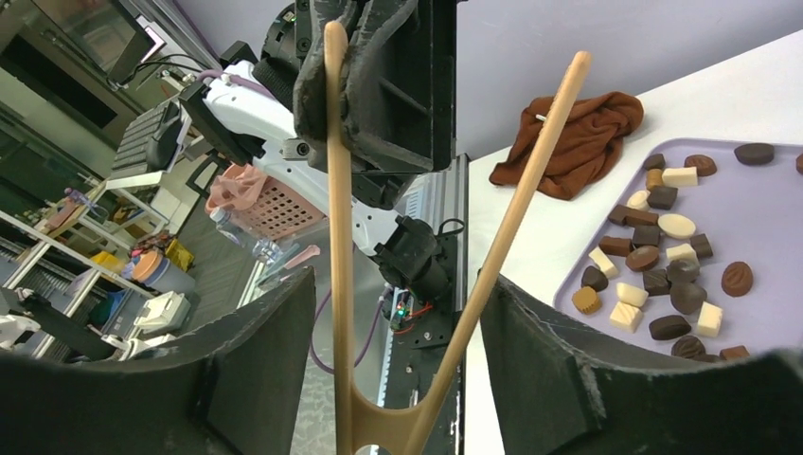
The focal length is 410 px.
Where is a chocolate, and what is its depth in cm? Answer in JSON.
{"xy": [737, 275], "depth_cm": 40.4}
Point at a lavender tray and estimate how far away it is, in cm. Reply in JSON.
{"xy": [742, 208], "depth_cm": 45.3}
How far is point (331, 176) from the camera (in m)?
0.114
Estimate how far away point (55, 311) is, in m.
0.982
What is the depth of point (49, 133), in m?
4.003
